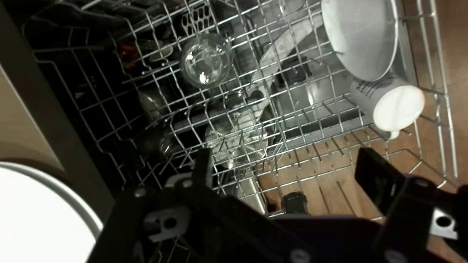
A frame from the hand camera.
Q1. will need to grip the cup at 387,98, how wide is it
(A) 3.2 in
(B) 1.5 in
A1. (A)

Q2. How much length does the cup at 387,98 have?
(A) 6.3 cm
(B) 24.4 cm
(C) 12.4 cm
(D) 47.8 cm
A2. (C)

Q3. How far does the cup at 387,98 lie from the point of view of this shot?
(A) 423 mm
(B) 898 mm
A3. (A)

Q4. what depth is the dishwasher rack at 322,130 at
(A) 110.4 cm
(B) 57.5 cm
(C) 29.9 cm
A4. (B)

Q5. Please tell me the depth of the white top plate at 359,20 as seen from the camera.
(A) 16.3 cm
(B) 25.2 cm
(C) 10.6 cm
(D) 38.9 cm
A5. (D)

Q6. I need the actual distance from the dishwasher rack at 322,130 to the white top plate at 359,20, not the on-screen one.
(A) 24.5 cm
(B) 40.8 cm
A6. (A)

